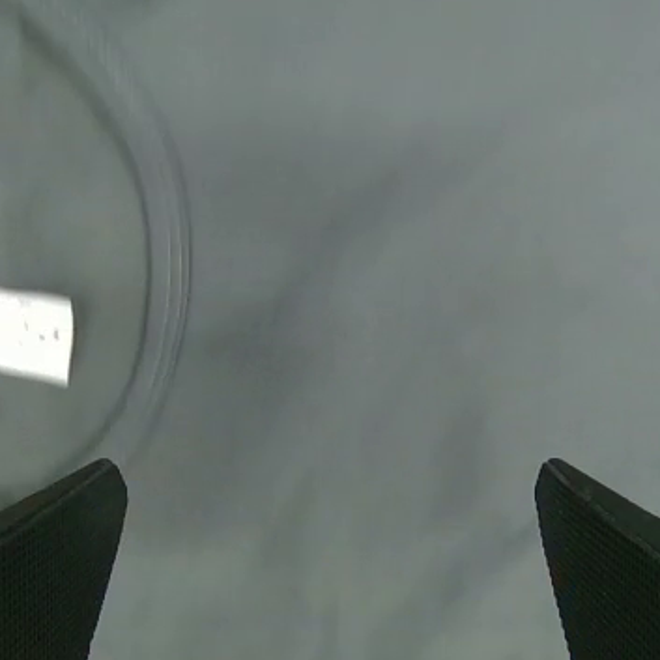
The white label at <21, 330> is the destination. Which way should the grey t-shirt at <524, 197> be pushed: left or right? Left
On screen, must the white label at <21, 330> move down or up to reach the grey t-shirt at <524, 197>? Up
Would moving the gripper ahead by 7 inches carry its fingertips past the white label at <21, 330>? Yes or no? Yes
